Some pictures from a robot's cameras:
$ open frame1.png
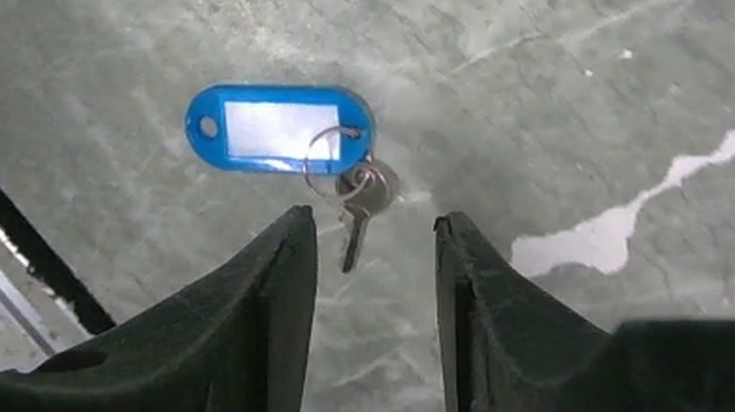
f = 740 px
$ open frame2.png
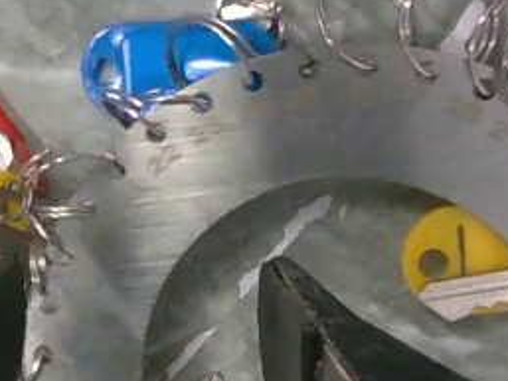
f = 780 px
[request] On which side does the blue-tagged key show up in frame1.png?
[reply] left
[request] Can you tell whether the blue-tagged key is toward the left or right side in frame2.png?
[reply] left
